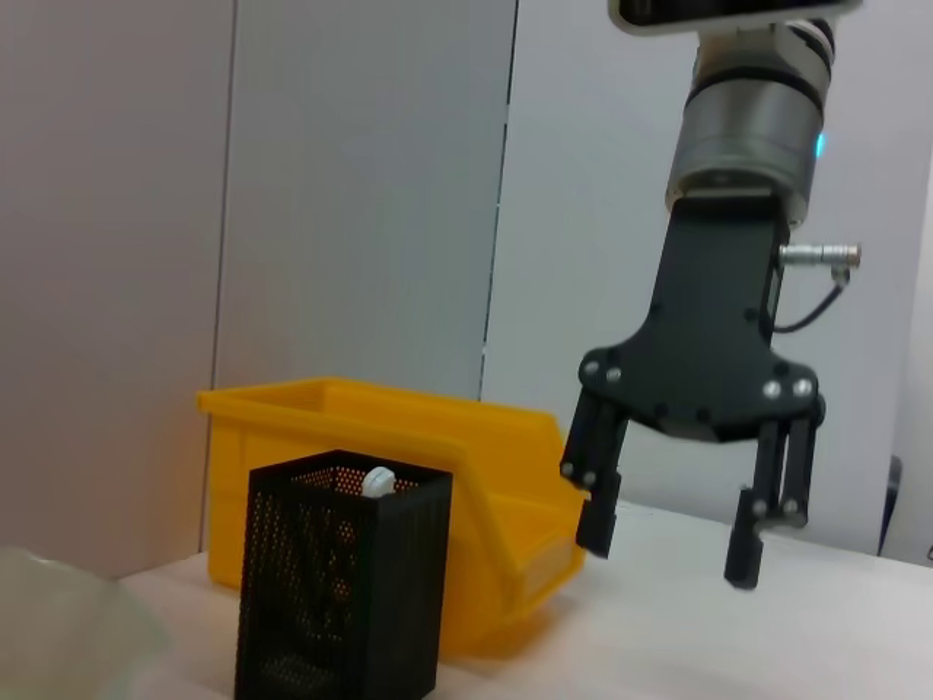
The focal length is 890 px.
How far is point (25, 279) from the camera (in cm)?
47.4
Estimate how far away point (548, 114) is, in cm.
92.1
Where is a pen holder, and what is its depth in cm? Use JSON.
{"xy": [343, 576], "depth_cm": 38.7}
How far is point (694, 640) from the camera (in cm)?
54.4
